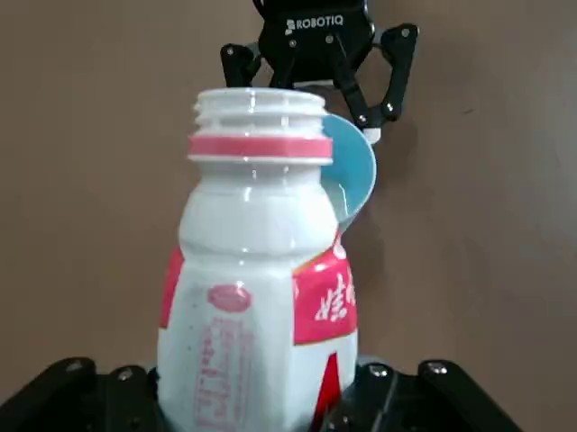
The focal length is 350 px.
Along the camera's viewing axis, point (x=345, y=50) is 230 millimetres out.
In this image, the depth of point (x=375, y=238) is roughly 267 millimetres.
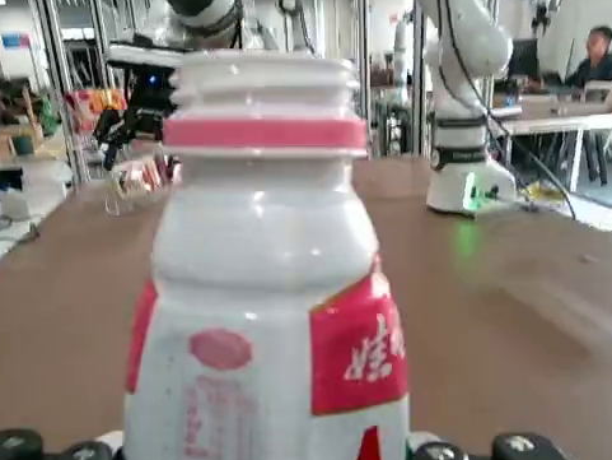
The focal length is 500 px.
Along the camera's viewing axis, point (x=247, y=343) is 81 millimetres out.
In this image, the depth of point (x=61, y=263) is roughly 941 millimetres.
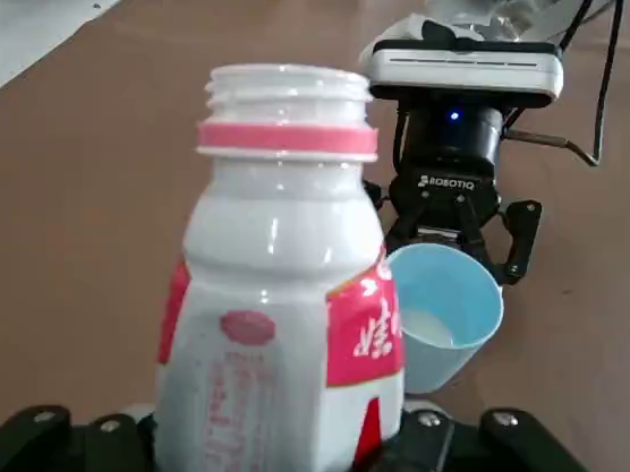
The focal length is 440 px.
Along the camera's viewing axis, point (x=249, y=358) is 85 millimetres out.
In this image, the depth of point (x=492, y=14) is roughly 324 millimetres.
